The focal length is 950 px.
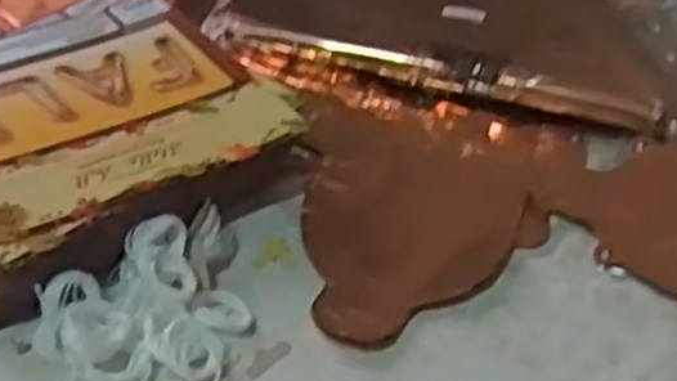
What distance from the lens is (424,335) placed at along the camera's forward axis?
1.545 feet

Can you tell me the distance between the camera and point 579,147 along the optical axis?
0.599m

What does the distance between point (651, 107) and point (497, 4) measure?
15.5 cm

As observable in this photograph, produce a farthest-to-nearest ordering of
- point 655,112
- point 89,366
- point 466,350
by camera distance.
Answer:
point 655,112
point 466,350
point 89,366

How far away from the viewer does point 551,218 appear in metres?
0.548

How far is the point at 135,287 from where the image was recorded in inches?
17.45

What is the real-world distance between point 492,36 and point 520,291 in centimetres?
22.6

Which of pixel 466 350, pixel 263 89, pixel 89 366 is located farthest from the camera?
pixel 263 89

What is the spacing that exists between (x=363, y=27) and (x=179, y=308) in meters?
0.294

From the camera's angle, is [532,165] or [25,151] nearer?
[25,151]

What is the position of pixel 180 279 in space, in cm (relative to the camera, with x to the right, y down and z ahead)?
(-7.7, 4.4, 46.2)

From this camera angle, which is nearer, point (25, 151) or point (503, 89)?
point (25, 151)

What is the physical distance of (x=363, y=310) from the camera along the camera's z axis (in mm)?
476

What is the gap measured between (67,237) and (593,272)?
0.281 m

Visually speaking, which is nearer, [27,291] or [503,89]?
[27,291]

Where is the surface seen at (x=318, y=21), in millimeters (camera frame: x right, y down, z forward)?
(-14, -119, 673)

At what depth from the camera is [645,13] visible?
0.699 meters

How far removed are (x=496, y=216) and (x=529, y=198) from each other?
2.8 cm

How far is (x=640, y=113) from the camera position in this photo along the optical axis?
1.957ft

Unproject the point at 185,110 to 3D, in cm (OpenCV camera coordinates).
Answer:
(-8.3, -4.4, 51.7)

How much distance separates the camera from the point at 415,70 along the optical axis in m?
0.630

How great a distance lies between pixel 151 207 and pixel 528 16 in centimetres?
34.7

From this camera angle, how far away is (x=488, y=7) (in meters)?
0.696
